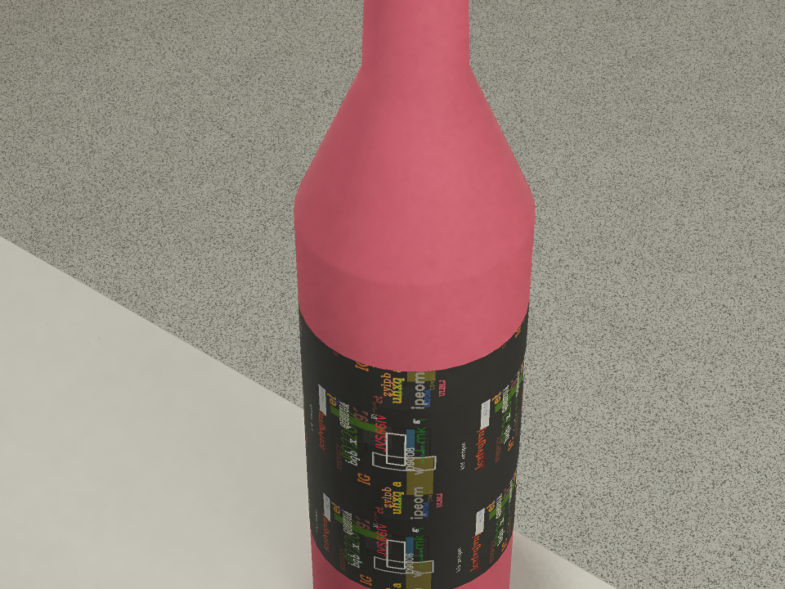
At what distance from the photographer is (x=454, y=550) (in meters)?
0.58

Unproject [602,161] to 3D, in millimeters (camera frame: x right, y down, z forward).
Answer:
(255, -162, 2040)

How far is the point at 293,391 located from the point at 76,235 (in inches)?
14.44

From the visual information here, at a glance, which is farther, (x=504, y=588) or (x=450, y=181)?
(x=504, y=588)

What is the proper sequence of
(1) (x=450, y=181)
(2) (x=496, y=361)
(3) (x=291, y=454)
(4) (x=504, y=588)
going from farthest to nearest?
(3) (x=291, y=454)
(4) (x=504, y=588)
(2) (x=496, y=361)
(1) (x=450, y=181)

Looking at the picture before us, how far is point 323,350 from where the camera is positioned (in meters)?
0.54

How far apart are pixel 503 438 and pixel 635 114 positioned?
1.60 meters

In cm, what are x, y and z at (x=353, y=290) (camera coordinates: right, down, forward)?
(-1.2, -0.1, 50.7)

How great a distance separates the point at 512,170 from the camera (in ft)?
1.68

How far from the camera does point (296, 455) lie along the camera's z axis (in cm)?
70.2

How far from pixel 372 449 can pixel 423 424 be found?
0.072ft

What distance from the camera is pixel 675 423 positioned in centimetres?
170.7

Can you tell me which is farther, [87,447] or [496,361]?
[87,447]

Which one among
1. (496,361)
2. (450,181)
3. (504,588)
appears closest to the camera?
(450,181)

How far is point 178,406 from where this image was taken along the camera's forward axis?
72.3cm

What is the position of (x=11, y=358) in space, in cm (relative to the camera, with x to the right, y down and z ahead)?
(-16.9, 2.9, 74.6)

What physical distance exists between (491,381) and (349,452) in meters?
0.06

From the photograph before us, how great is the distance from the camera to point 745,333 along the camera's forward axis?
5.934ft

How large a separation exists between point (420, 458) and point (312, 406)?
0.04m

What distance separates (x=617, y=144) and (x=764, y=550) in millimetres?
649

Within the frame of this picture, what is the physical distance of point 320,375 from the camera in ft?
1.79

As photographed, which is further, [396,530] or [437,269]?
[396,530]

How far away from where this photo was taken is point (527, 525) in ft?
5.27
